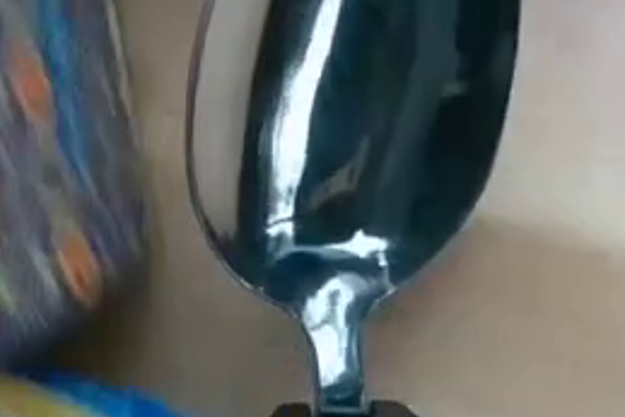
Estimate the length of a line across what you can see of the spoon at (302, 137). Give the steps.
Actual size ≈ 3.9 cm
Edge pixels: (188, 126), (493, 157)
Apparent size = sqrt((493 - 188)^2 + (157 - 126)^2) = 307 px
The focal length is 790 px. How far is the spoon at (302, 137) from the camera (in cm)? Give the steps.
Depth = focal length * actual size / apparent size = 790 * 3.9 / 307 = 10.0 cm
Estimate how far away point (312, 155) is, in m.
0.098
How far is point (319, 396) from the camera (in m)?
0.103
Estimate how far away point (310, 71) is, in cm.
9.6
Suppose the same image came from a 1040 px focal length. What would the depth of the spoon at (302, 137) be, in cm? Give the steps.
Depth = focal length * actual size / apparent size = 1040 * 3.9 / 307 = 13.2 cm
